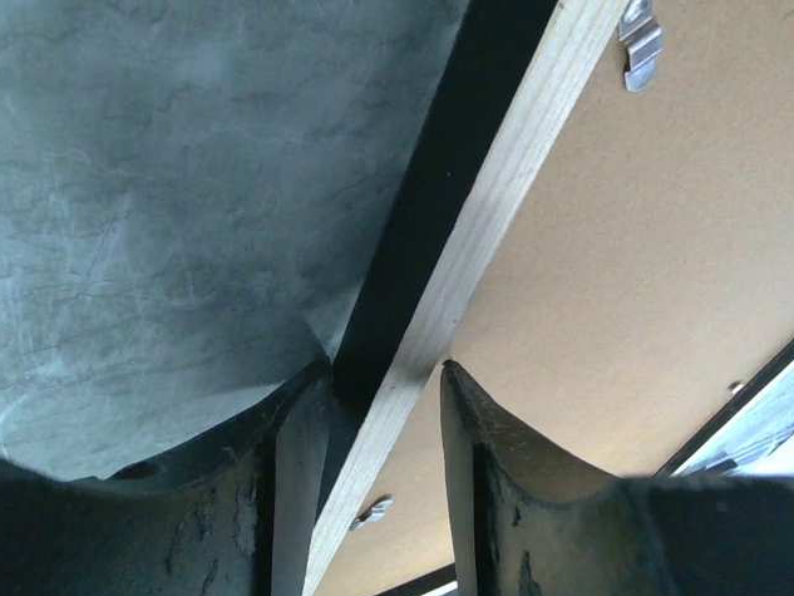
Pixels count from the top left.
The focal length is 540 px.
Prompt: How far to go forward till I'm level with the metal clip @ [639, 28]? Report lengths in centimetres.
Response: 3.2

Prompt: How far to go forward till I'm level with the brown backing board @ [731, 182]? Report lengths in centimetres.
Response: 5.9

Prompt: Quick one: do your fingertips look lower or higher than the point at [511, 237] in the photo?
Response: Lower

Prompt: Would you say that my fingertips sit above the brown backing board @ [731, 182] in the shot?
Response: Nope

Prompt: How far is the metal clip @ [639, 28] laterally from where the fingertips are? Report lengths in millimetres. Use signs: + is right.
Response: 53

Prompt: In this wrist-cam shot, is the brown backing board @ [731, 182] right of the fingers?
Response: Yep

